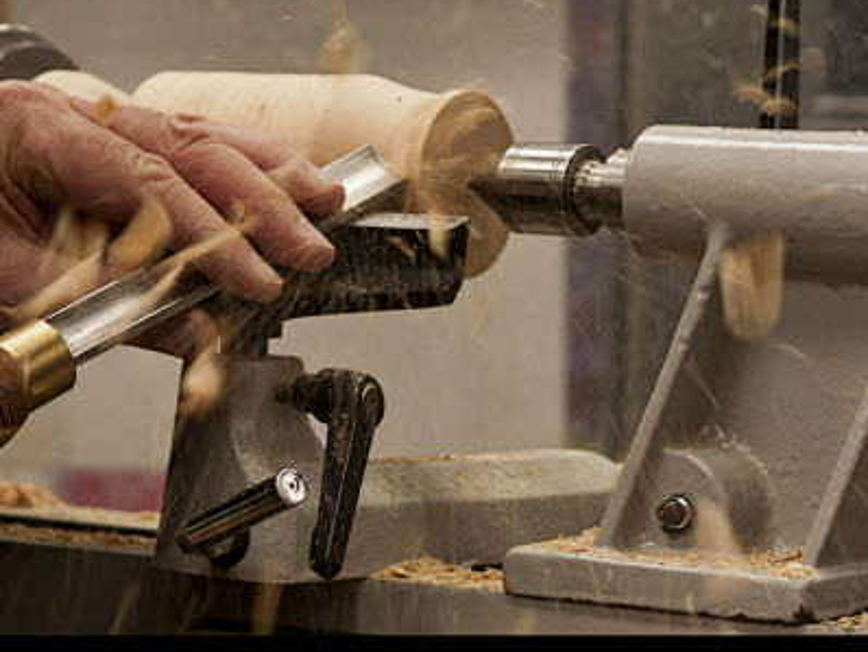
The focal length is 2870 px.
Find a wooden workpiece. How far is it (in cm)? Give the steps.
Location: (347, 125)
Edges: (46, 73), (491, 168)
Span in the image = sqrt((491 - 46)^2 + (168 - 73)^2) = 455 px
Actual span ≈ 19.8 cm
Distance from the camera = focal length * actual span / span in the image = 2870 * 19.8 / 455 = 124.9 cm
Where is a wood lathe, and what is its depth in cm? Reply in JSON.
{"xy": [714, 450], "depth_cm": 111.6}
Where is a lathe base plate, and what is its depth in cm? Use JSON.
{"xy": [727, 581], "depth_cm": 105.4}
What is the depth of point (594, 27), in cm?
152.0
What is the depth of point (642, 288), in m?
1.432
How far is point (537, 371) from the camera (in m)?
1.491
